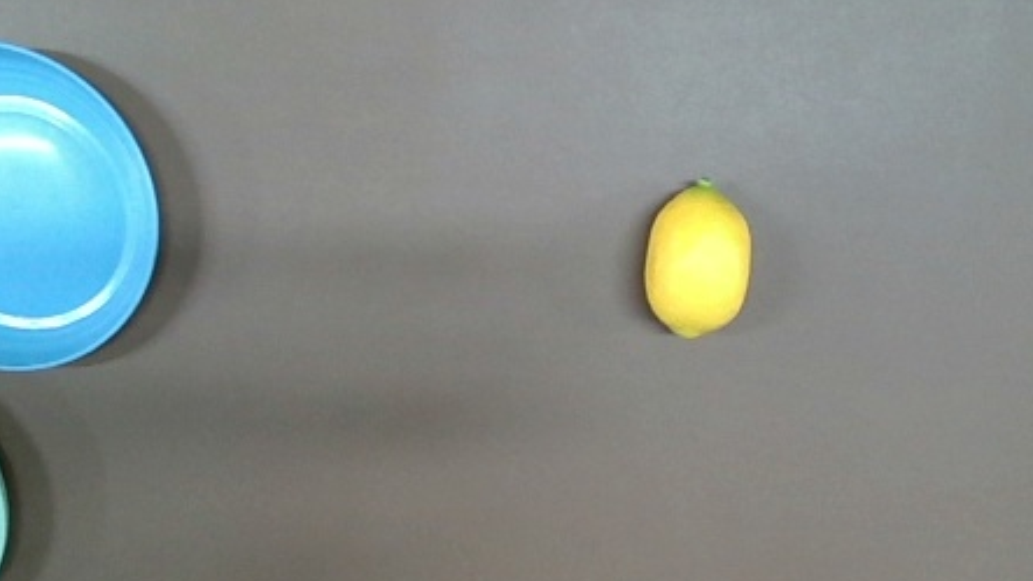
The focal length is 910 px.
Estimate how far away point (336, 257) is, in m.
0.571
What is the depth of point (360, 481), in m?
0.603
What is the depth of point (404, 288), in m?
0.574
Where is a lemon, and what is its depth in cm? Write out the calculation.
Position in the image: (700, 229)
Endpoints: (698, 180), (698, 334)
Size in the image = 334 − 180 = 154 px
True size ≈ 9.1 cm
Depth = focal length × true size ÷ size in the image = 910 × 9.1 ÷ 154 = 53.8 cm
